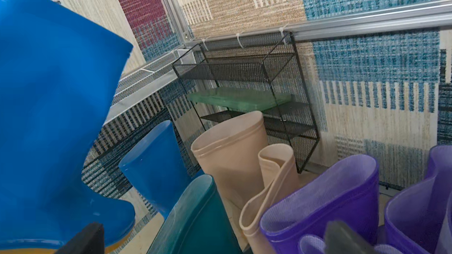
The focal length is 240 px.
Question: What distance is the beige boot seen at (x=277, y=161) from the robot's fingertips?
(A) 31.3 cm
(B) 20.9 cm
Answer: A

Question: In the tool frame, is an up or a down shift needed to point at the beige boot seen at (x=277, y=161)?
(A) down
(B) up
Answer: A

